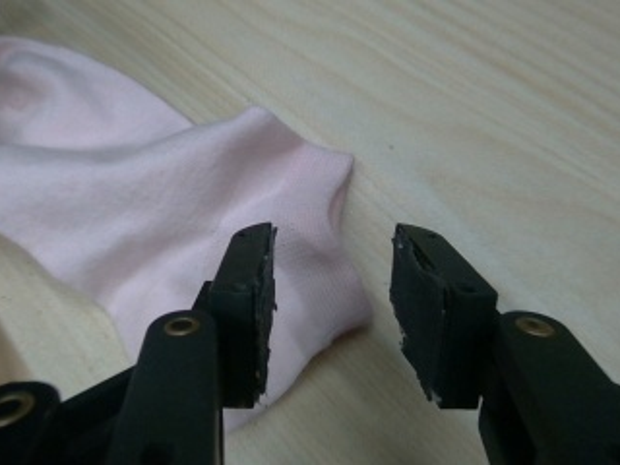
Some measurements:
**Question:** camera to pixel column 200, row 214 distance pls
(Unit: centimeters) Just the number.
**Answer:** 11.6

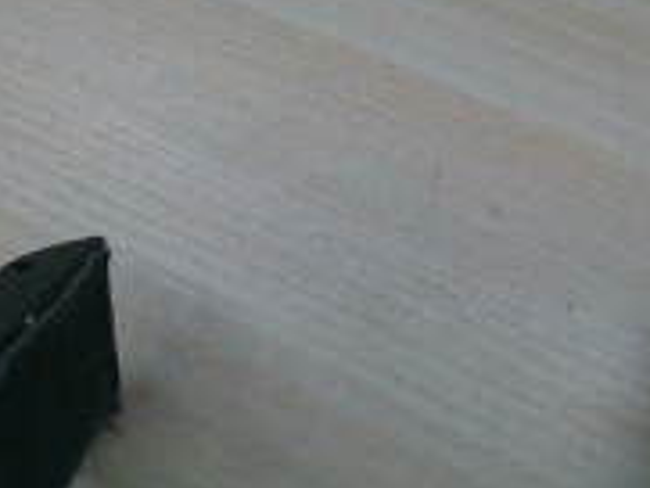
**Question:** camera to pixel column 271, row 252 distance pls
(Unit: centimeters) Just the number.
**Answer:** 11.3

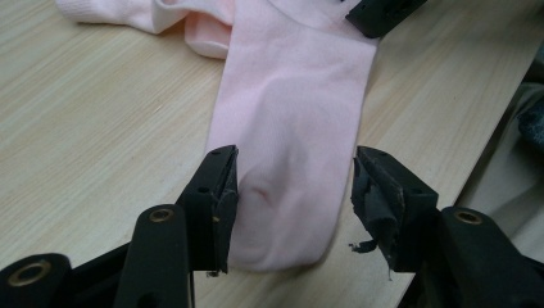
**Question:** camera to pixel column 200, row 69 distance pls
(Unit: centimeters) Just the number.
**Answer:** 16.2

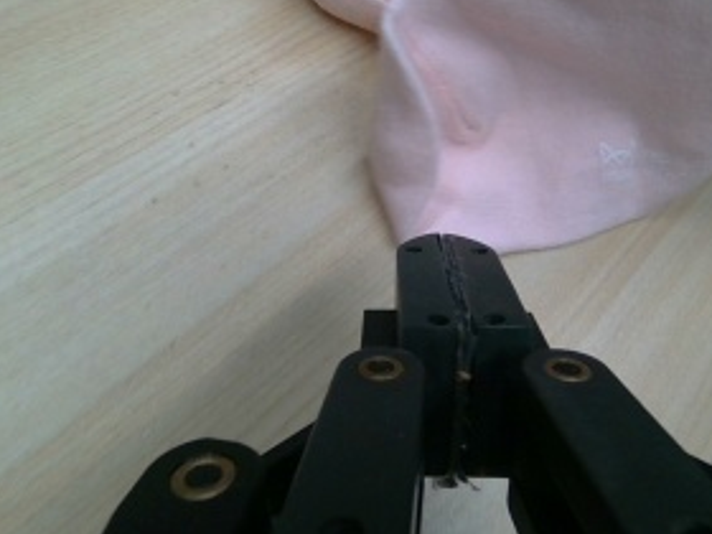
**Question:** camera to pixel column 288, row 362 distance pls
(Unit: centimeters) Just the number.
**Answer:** 11.6

